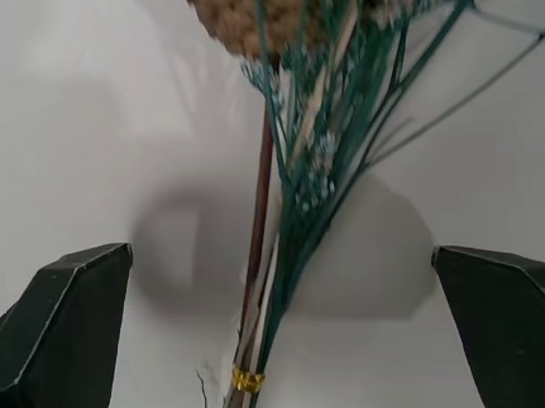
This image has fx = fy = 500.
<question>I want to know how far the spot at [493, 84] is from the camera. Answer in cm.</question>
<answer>11.4 cm</answer>
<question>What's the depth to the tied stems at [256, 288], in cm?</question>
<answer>10.8 cm</answer>
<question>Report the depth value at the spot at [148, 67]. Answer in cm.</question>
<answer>11.4 cm</answer>
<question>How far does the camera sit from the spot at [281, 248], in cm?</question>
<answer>10.7 cm</answer>
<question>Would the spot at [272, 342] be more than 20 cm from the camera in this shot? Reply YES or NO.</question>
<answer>NO</answer>
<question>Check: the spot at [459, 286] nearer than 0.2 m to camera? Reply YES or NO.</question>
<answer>YES</answer>
